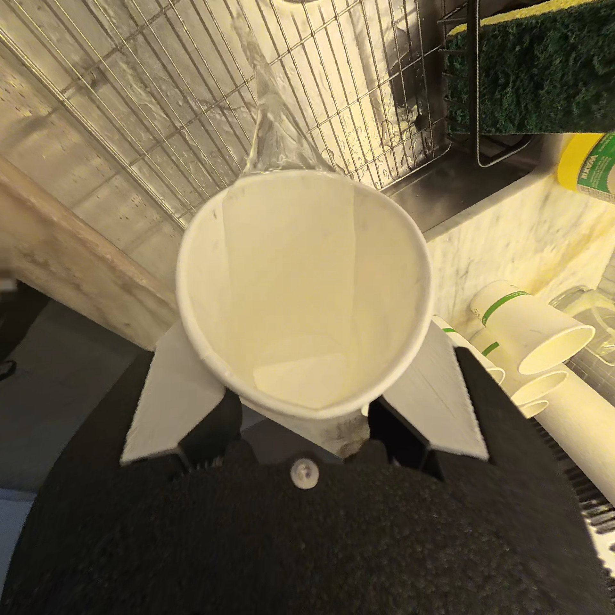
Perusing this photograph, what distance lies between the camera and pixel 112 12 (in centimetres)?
25.0

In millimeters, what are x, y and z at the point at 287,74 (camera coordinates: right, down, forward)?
(-23, -278, 307)

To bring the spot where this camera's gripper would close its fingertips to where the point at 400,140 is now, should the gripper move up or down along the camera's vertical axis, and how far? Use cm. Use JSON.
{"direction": "up", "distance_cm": 23.1}

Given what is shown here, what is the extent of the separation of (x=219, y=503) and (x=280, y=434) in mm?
2865

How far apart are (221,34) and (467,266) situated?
0.388 metres

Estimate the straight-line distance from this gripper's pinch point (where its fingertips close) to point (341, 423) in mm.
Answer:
513

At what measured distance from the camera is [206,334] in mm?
71

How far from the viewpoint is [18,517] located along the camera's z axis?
1959 mm

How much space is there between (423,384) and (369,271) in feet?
0.184

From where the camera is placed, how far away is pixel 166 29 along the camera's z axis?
0.265 m

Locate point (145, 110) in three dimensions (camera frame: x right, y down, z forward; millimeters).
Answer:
(-188, -230, 300)

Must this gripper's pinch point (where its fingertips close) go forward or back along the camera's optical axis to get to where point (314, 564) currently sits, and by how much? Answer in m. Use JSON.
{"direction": "back", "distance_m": 0.112}

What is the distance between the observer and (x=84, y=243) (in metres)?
0.219

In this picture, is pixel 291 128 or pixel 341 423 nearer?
pixel 291 128

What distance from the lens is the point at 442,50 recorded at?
0.254m

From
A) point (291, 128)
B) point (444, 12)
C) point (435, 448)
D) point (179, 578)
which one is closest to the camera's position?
point (179, 578)

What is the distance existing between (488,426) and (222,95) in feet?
1.311

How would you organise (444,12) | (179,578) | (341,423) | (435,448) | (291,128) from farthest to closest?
(341,423)
(444,12)
(291,128)
(435,448)
(179,578)

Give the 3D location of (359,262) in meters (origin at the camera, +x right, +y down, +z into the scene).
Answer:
(0.024, -0.021, 0.119)

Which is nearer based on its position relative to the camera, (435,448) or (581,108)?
(435,448)

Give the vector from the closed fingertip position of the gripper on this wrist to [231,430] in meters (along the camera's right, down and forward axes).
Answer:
(-0.021, 0.049, -0.080)

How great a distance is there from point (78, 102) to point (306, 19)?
26.4 cm

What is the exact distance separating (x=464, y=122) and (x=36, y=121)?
0.471m

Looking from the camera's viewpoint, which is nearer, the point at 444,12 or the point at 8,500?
the point at 444,12

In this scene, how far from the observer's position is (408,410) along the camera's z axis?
6.8 centimetres

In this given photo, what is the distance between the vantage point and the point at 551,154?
26.8cm

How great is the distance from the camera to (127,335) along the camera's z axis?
28.9 cm
